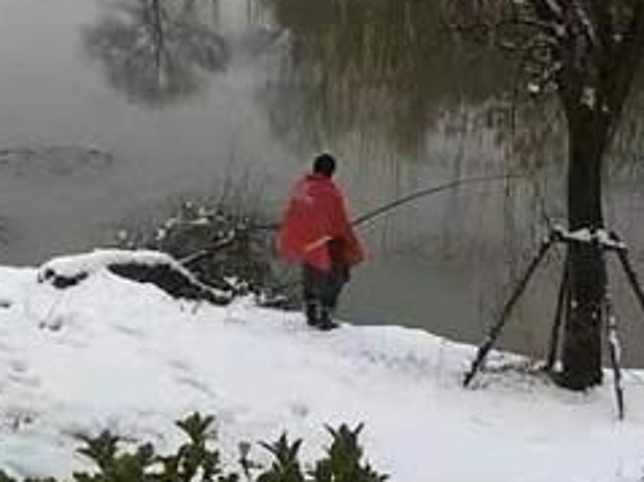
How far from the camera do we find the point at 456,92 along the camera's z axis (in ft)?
60.9

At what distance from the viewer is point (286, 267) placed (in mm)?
12384

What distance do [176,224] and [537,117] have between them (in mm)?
4917

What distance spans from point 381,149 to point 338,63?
210 inches

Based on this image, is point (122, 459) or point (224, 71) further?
point (224, 71)

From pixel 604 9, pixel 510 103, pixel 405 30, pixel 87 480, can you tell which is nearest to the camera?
pixel 87 480

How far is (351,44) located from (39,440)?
58.1ft

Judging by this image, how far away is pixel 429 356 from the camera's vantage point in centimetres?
913

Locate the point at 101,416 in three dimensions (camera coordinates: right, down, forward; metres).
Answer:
(-1.03, 0.82, 6.79)

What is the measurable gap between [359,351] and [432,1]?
37.7 feet

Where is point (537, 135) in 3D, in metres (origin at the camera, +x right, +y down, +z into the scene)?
(2.28, -1.11, 15.18)

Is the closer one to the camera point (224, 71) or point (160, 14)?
point (224, 71)

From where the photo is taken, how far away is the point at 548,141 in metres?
15.2

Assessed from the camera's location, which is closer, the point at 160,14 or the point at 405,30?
the point at 405,30

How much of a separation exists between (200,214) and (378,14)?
33.8ft

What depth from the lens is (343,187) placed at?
1578 cm

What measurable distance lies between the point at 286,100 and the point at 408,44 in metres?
1.92

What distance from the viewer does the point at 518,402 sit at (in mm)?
8107

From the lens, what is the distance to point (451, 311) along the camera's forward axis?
12065 millimetres

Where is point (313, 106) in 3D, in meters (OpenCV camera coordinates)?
(-0.11, -1.85, 19.73)

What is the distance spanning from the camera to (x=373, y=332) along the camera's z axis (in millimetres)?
9724

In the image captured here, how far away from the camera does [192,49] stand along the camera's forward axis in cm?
2537

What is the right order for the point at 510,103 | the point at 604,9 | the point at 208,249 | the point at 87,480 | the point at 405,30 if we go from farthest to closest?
the point at 405,30, the point at 510,103, the point at 208,249, the point at 604,9, the point at 87,480
